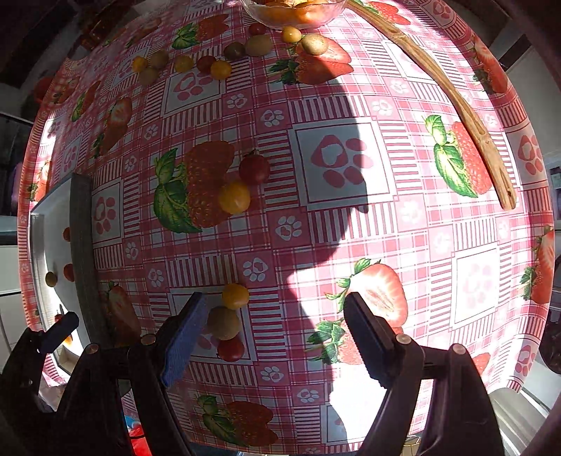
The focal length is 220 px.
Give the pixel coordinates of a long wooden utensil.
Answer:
[456, 102]

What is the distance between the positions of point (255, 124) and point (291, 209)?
0.079 m

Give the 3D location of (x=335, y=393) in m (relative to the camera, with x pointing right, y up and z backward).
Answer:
(0.054, -0.137, -0.151)

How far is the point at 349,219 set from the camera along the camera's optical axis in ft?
0.496

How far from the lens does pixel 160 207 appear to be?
0.175 metres

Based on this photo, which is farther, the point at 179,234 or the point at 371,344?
the point at 179,234

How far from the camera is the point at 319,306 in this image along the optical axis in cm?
15.4

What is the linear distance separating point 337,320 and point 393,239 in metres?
0.075

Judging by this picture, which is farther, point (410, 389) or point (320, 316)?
point (320, 316)

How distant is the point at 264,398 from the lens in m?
0.160

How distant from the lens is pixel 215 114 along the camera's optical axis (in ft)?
0.550

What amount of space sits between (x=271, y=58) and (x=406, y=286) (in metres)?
0.243

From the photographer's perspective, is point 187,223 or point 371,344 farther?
point 187,223

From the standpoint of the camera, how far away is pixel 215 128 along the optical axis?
16.8 cm

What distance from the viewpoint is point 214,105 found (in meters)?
0.168

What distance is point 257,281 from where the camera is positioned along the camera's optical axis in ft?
0.529

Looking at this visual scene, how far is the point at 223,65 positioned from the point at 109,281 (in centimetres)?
25.5

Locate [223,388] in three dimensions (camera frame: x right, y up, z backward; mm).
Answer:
(-49, -143, -166)
